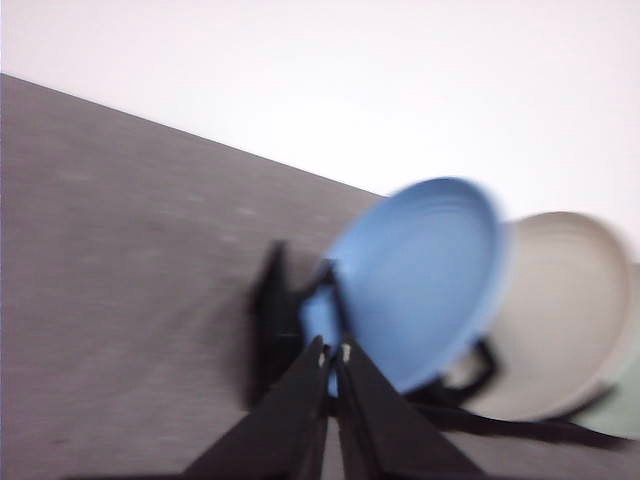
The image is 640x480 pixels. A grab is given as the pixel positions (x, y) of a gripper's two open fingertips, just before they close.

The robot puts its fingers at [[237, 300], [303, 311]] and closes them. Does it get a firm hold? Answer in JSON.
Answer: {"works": true}

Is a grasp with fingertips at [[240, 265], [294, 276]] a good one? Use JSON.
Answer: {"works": false, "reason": "off_balance"}

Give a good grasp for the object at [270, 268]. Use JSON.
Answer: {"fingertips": [[242, 320], [312, 337]]}

